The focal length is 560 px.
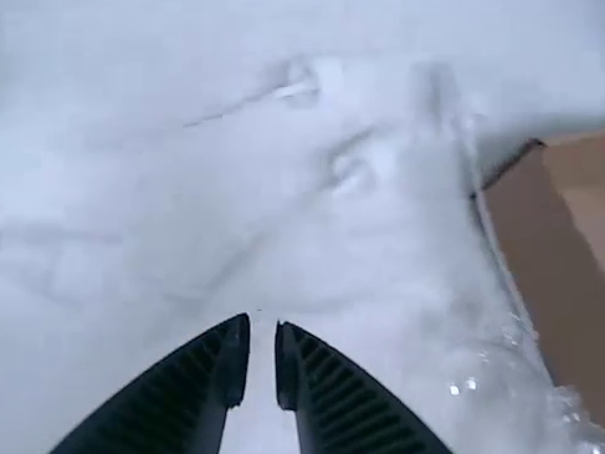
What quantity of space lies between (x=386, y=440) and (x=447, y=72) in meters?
0.276

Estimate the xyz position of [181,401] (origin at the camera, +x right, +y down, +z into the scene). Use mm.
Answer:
(-23, 32, 103)

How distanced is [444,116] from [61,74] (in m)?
0.197

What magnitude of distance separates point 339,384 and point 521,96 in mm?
279

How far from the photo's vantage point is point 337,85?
303mm

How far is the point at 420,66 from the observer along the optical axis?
0.324 metres

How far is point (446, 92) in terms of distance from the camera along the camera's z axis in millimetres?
322

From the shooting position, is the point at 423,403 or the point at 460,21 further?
the point at 460,21

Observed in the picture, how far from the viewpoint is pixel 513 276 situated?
0.282m

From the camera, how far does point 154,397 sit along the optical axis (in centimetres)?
10.3

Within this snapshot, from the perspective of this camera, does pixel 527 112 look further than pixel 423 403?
Yes

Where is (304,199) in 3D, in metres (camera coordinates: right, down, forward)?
(0.001, -0.013, 0.271)

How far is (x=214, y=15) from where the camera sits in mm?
300

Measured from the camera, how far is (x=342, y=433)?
0.311ft

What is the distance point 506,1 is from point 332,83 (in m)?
0.150

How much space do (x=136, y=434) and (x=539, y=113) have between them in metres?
0.311

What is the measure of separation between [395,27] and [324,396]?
0.901 ft

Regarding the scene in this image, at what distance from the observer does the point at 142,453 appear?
0.290 ft

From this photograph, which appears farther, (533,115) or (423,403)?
(533,115)

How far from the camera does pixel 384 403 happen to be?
102 millimetres

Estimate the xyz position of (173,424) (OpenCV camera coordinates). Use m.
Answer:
(-0.023, 0.034, 0.096)
